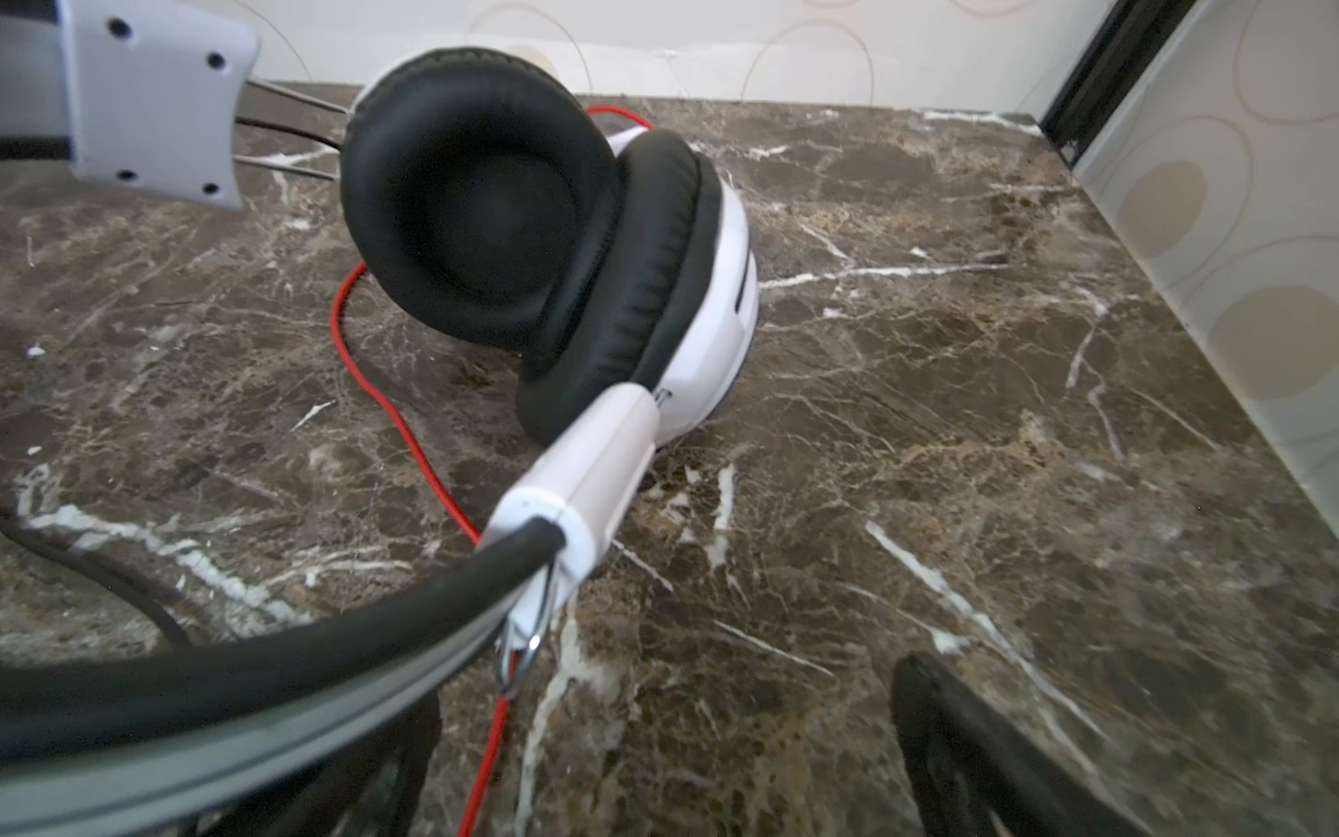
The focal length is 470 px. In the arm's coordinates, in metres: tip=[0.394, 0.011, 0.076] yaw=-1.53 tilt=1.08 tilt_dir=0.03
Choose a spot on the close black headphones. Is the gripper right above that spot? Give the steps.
Close black headphones: at (597, 245)
Spot straight below the gripper: (661, 708)
Offset right in the picture ≈ -0.019 m
Offset up in the picture ≈ 0.097 m
Picture right, in the arm's axes = (cos(yaw), sin(yaw)) = (cos(-1.53), sin(-1.53)) = (0.041, -0.999)
Picture up, in the arm's axes = (-sin(yaw), cos(yaw)) = (0.999, 0.041)
Move = offset right · picture right + offset up · picture up = -0.019 · (0.041, -0.999) + 0.097 · (0.999, 0.041) = (0.096, 0.023) m
New position = tip + move = (0.394, 0.011) + (0.096, 0.023) = (0.490, 0.034) m
Distance to move = √(0.096² + 0.023²) = 0.099 m
Lined up (within 0.02 m)? 0.099 ≥ 0.02, so no
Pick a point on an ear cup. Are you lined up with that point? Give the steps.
Ear cup: at (490, 134)
Spot straight below the gripper: (661, 708)
Offset right in the picture ≈ -0.048 m
Offset up in the picture ≈ 0.120 m
Picture right, in the arm's axes = (cos(yaw), sin(yaw)) = (cos(-1.53), sin(-1.53)) = (0.041, -0.999)
Picture up, in the arm's axes = (-sin(yaw), cos(yaw)) = (0.999, 0.041)
Move = offset right · picture right + offset up · picture up = -0.048 · (0.041, -0.999) + 0.120 · (0.999, 0.041) = (0.118, 0.053) m
New position = tip + move = (0.394, 0.011) + (0.118, 0.053) = (0.512, 0.064) m
Distance to move = √(0.118² + 0.053²) = 0.129 m
Lined up (within 0.02 m)? 0.129 ≥ 0.02, so no
